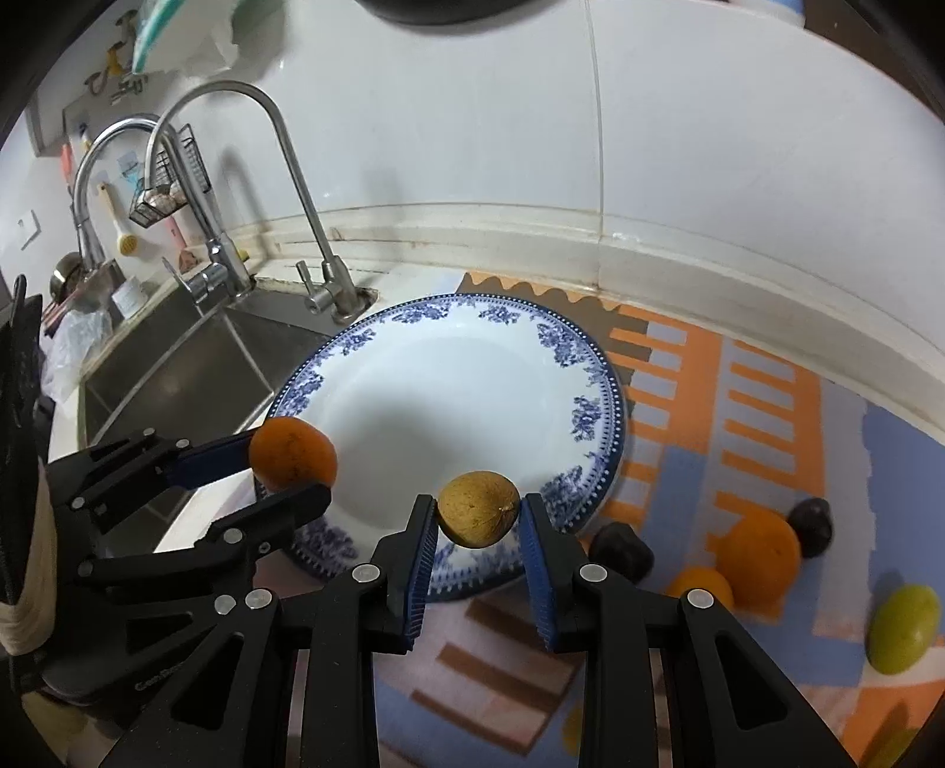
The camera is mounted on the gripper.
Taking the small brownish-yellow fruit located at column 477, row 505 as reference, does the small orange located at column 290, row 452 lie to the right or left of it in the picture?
left
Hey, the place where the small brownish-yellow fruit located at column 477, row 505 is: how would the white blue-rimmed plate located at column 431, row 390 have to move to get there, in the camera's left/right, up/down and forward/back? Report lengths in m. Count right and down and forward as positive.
0.028, 0.040, -0.114
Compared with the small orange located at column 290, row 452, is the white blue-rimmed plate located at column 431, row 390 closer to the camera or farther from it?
farther
